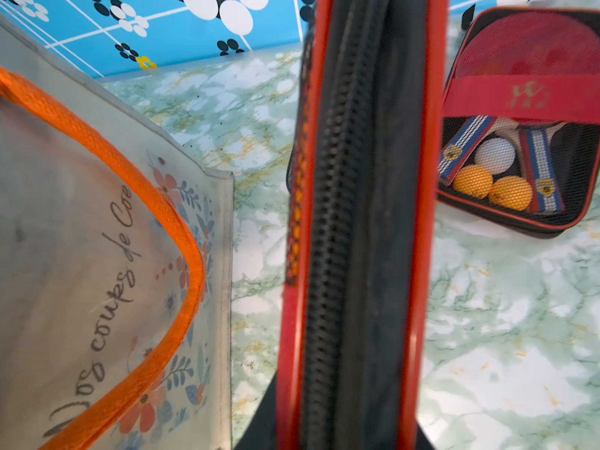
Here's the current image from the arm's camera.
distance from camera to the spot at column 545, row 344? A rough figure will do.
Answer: It's roughly 0.24 metres from the lens.
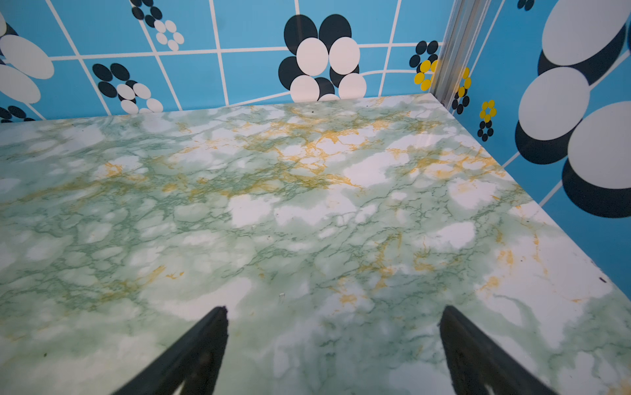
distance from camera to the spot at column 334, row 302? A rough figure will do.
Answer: It's roughly 0.17 metres from the lens.
